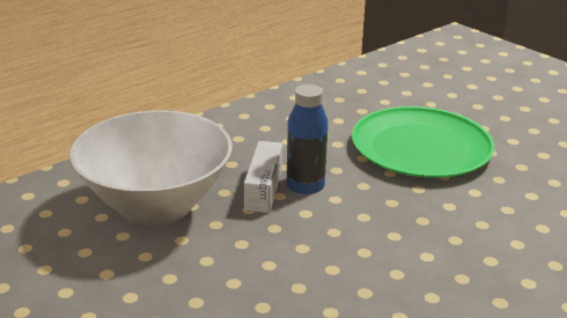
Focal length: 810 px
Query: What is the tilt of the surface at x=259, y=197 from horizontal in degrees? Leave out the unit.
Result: 90
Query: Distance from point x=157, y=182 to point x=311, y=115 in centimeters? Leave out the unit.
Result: 19.3
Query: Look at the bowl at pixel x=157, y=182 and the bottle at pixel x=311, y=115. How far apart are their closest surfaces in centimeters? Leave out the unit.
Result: 6.8
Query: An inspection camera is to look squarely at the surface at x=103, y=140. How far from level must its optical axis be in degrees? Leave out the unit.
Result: 28
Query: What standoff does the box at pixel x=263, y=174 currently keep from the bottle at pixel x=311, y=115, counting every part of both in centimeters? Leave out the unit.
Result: 0.9
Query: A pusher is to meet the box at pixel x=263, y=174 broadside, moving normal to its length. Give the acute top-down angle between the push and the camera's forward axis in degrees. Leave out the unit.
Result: 82
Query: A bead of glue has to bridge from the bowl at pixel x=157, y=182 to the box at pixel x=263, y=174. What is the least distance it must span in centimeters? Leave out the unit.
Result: 3.0
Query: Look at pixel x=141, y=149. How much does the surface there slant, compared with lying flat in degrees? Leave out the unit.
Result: 57
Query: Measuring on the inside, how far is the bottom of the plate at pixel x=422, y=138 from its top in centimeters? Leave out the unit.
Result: 1.3
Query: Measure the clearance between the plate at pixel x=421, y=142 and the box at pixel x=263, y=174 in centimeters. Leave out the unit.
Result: 9.4
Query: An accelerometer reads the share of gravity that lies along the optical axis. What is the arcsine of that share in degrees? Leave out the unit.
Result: 31
